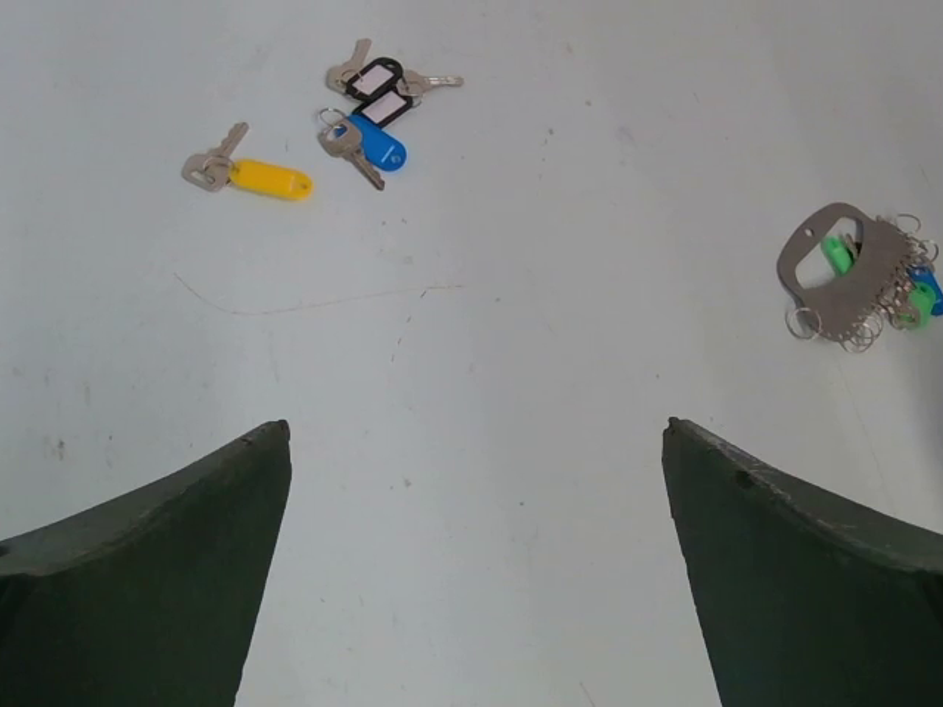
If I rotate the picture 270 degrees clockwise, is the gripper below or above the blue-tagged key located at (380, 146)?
above
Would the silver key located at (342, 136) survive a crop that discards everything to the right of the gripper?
yes
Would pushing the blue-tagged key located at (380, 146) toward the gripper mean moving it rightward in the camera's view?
yes
